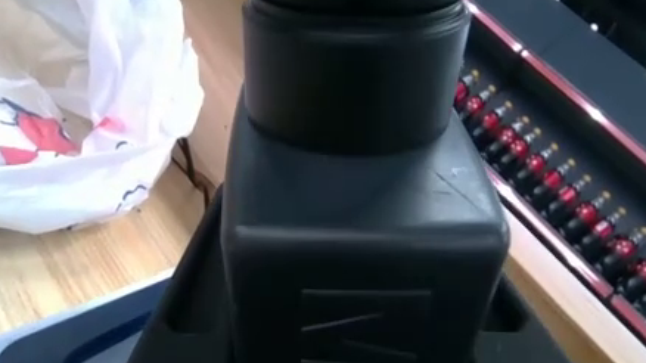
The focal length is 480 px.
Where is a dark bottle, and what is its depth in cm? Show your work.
Pixel: (558, 210)
Edge pixels: (550, 222), (587, 174)
Size in the image = sqrt((587 - 550)^2 + (222 - 174)^2) = 61 px
Real size ≈ 22.1 cm
Distance = focal length * real size / size in the image = 480 * 22.1 / 61 = 173.9 cm
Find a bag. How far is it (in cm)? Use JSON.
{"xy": [11, 109], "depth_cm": 28.6}
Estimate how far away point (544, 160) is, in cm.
173.0
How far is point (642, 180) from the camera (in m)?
1.617
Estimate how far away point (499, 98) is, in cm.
183.6
